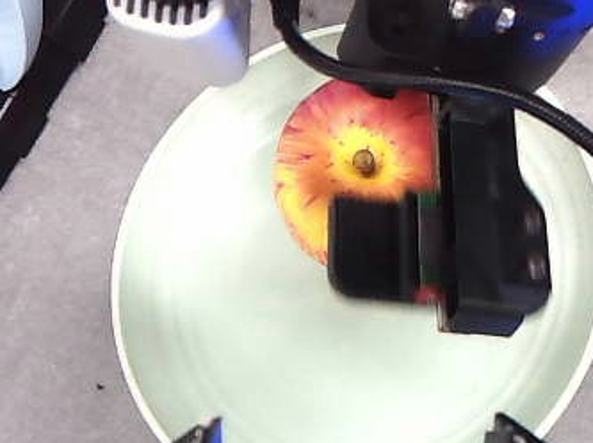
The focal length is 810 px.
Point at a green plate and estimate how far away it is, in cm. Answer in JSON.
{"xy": [355, 408], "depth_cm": 32.0}
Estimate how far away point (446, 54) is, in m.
0.20
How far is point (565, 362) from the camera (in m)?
0.28
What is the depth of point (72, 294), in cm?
37.7
